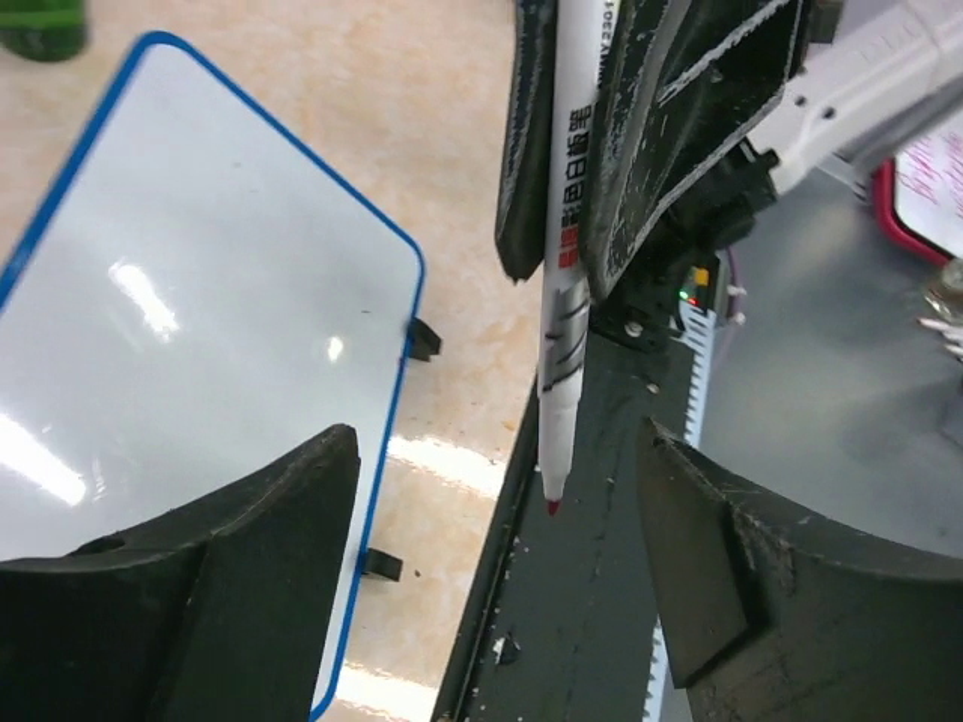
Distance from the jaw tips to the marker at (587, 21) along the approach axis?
Roughly 30 mm.
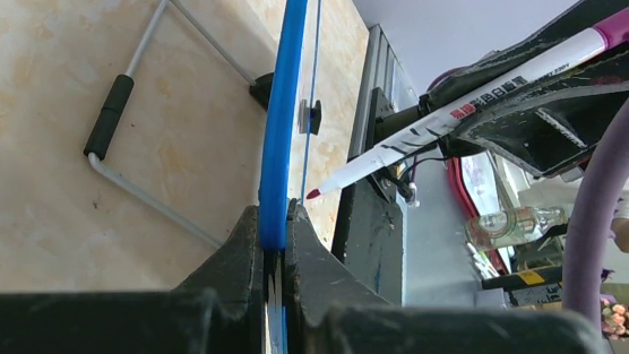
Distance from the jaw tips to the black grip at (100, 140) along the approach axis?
Roughly 67 mm.
